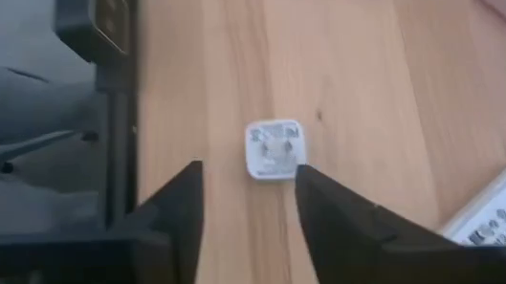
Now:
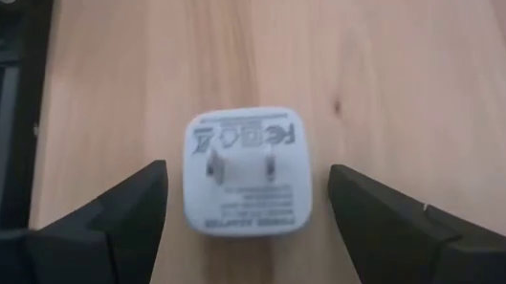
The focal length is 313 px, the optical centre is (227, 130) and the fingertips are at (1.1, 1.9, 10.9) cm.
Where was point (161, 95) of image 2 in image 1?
[216, 108]
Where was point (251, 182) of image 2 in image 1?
[278, 154]
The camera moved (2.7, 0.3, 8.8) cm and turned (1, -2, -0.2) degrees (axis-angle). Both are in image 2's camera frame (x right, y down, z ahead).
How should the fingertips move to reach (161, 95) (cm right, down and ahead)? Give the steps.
Same point in image 1: (216, 108)
Lens distortion: small
Corrected for the turn = (216, 108) rotated by (-1, 2, 0.2) degrees = (227, 113)
Shift in x = 227 - 161 = 66 px
Pixels from centre = 227 - 227 = 0 px
Depth = (focal length · move right - pixels from centre · move ahead) / shift = (313 · 2.7 - 0 · 8.8) / 66 = (845.1 - 0) / 66 = 845.1 / 66 = 12.8 cm
Right of the camera = (x - centre x) · depth / focal length = (161 - 227) · 12.8 / 313 = -2.7 cm
Down from the camera = (y - centre y) · depth / focal length = (95 - 130) · 12.8 / 313 = -1.4 cm
Offset = (right, down, depth) - fingertips = (-2.7, -1.4, 12.8) - (1.1, 1.9, 10.9) = (-3.8, -3.3, 1.9) cm
If I closed now, would that point be between the fingertips? no
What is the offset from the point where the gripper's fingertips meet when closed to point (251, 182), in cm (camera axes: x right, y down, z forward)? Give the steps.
Same point in image 1: (278, 154)
Lens distortion: small
Corrected for the turn = (278, 154) rotated by (-1, 2, 0.2) degrees = (289, 160)
Shift in x = 289 - 251 = 38 px
Pixels from centre = 289 - 227 = 62 px
Depth = (focal length · move right - pixels from centre · move ahead) / shift = (313 · 2.7 - 62 · 8.8) / 38 = (845.1 - 545.6) / 38 = 299.5 / 38 = 7.9 cm
Right of the camera = (x - centre x) · depth / focal length = (251 - 227) · 7.9 / 313 = 0.6 cm
Down from the camera = (y - centre y) · depth / focal length = (182 - 130) · 7.9 / 313 = 1.3 cm
Offset = (right, down, depth) - fingertips = (0.6, 1.3, 7.9) - (1.1, 1.9, 10.9) = (-0.5, -0.6, -3.0) cm
If I closed now, would that point be between the fingertips? maybe
